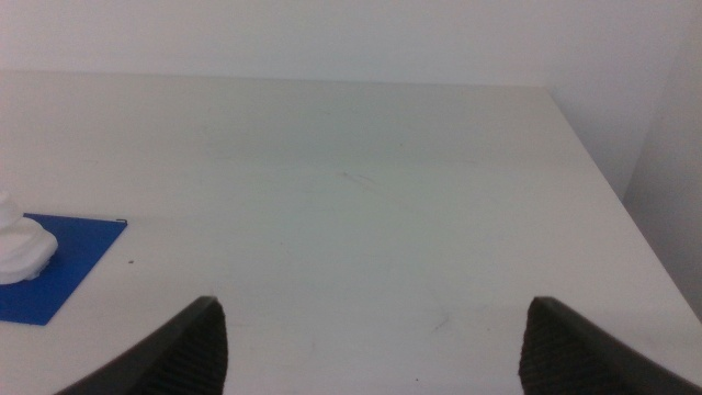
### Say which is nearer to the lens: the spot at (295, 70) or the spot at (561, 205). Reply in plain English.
In the comparison between the spot at (295, 70) and the spot at (561, 205), the closer to the camera is the spot at (561, 205).

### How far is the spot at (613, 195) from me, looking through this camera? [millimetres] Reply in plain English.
The camera sees the spot at (613, 195) at a depth of 420 millimetres.

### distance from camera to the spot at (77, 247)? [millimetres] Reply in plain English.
Looking through the camera, the spot at (77, 247) is about 367 millimetres away.

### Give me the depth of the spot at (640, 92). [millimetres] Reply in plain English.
In camera coordinates, the spot at (640, 92) has a depth of 612 millimetres.

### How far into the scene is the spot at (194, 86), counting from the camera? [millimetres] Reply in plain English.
The distance from the camera to the spot at (194, 86) comes out to 637 millimetres.

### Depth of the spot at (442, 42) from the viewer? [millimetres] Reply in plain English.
From the lens, the spot at (442, 42) is about 594 millimetres away.

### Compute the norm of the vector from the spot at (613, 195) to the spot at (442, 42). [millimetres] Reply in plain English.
The spot at (613, 195) and the spot at (442, 42) sit about 276 millimetres from each other.

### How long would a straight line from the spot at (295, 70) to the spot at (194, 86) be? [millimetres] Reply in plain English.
Measured point to point, the spot at (295, 70) and the spot at (194, 86) are 133 millimetres apart.

